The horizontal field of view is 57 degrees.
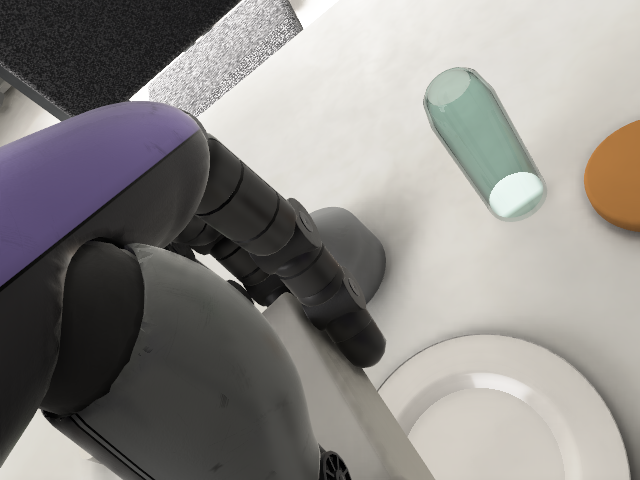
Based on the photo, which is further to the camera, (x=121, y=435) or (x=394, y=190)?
(x=394, y=190)

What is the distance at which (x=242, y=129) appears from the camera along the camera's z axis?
0.84m

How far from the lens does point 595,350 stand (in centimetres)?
41.0

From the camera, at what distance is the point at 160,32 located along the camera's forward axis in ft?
3.70

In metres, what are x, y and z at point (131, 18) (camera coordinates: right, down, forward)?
(-0.354, -0.416, 1.096)

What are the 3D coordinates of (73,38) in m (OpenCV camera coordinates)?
(-0.462, -0.378, 1.095)

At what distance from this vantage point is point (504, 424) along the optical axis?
416 millimetres

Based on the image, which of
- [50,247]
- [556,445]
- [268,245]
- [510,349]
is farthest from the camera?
[510,349]

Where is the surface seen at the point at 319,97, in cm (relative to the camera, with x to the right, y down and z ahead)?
(-0.1, -18.7, 76.5)

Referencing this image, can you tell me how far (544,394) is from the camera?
403 millimetres

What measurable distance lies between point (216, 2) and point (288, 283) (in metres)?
0.98

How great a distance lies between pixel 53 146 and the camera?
0.459ft

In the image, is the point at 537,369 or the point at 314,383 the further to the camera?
the point at 537,369

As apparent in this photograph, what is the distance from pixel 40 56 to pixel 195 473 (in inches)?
45.71

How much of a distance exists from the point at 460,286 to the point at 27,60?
0.98 m

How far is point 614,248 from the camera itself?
0.44 meters

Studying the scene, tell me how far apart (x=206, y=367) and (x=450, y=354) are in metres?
0.36

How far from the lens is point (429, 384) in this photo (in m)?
0.46

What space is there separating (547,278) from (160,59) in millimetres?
947

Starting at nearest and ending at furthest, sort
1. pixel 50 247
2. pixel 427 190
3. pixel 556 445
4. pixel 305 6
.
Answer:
pixel 50 247, pixel 556 445, pixel 427 190, pixel 305 6

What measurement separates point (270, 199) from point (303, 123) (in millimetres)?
524

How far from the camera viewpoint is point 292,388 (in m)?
0.15

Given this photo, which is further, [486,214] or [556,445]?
[486,214]
